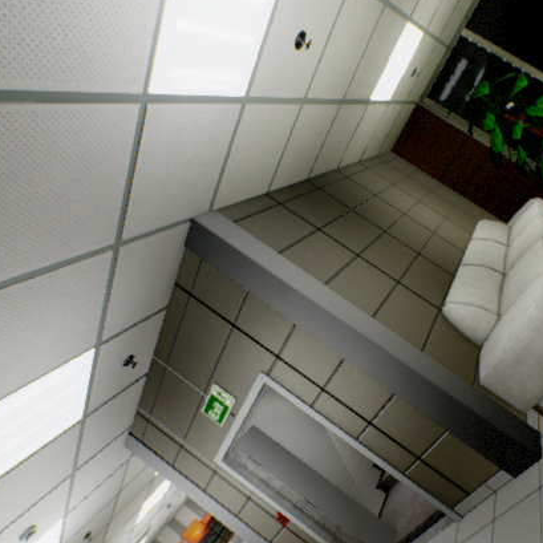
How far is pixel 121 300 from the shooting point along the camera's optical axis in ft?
11.5

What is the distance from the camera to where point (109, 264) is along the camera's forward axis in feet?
10.2

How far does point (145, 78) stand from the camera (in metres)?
2.48

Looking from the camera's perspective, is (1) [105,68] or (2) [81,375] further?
(2) [81,375]

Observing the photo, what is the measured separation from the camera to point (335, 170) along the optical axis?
6.26m

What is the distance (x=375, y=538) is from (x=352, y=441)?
1.74 m

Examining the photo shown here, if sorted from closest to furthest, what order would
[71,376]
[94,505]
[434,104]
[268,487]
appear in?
[71,376] < [268,487] < [94,505] < [434,104]

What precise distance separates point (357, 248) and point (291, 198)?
3.16 ft

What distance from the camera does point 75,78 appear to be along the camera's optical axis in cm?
214

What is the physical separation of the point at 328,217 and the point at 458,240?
2.39 meters

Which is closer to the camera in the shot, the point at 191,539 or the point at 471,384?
the point at 471,384

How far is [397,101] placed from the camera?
6977 millimetres

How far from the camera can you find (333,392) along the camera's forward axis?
3.58 meters

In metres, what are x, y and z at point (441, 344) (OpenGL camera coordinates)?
(1.52, -0.65, -3.58)

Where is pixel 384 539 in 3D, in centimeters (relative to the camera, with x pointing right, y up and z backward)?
(127, -303, -442)

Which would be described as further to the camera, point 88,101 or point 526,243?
point 526,243

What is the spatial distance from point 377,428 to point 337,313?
3.58 ft

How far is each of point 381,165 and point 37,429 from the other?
6363 mm

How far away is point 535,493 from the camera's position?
2578mm

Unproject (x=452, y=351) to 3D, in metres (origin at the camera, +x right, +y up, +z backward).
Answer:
(1.61, -0.71, -3.55)

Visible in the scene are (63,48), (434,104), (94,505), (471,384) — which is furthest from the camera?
(434,104)

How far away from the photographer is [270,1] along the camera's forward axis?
2945 millimetres

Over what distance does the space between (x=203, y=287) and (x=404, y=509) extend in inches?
141
